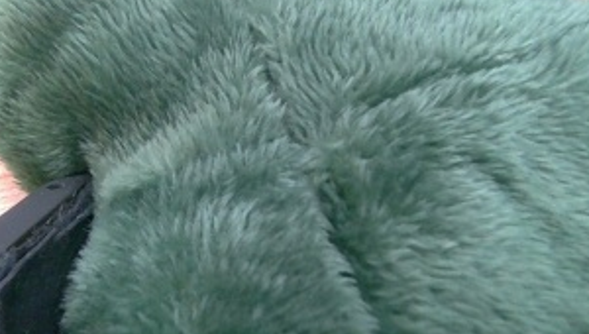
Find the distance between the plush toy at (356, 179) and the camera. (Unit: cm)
Depth: 5.4 centimeters.
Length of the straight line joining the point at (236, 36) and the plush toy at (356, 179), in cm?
About 3.0 centimeters, straight-line.
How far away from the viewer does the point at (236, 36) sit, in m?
0.066 meters, roughly.
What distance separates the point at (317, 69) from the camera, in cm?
6.2 centimeters.
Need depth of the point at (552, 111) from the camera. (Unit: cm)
Depth: 5.7 centimeters.
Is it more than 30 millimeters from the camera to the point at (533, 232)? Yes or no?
yes
